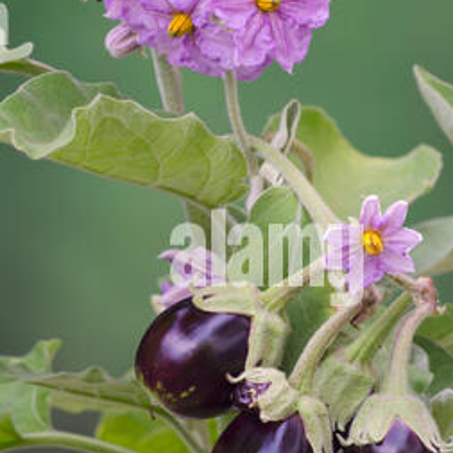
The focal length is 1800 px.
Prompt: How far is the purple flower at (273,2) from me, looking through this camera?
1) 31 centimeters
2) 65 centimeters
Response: 2

